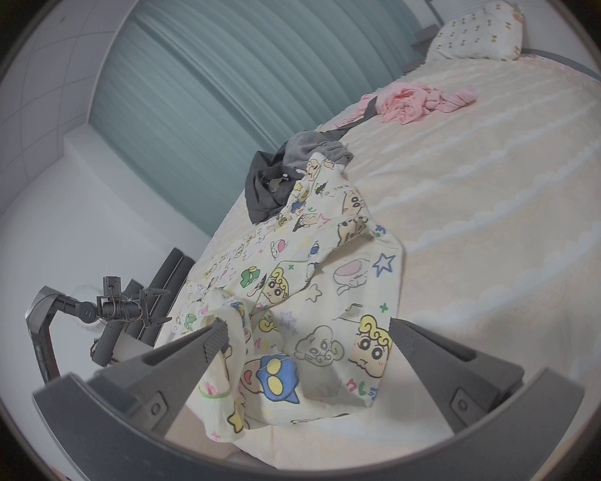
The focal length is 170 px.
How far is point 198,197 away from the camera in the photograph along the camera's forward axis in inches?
76.91

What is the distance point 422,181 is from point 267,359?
10.26 inches

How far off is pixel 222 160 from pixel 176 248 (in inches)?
51.00

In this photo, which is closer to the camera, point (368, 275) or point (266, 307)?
point (368, 275)

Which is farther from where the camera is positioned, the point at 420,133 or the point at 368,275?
the point at 420,133

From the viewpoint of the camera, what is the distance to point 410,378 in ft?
0.282

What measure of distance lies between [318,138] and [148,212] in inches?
95.30

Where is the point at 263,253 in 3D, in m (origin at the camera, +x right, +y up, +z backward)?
(-0.073, -0.026, -0.331)

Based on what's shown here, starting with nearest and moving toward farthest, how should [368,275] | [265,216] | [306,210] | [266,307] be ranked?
1. [368,275]
2. [266,307]
3. [306,210]
4. [265,216]

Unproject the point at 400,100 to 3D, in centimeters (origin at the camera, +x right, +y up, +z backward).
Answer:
(25.5, 36.0, -32.2)

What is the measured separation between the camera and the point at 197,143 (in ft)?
4.850

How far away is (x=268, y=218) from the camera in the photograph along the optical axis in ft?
1.547

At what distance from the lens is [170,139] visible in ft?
4.639

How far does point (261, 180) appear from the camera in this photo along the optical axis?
0.432 metres

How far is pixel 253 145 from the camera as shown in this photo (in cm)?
148.6

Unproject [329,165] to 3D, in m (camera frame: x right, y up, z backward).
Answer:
(0.058, 0.152, -0.329)

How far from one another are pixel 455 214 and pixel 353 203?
5.22 inches

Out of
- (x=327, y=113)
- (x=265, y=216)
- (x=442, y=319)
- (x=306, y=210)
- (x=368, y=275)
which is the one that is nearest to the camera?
(x=442, y=319)

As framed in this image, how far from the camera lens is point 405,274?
0.452 feet

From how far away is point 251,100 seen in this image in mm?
1182

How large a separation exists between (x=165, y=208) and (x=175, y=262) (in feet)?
2.536

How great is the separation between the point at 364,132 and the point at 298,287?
48.5 centimetres
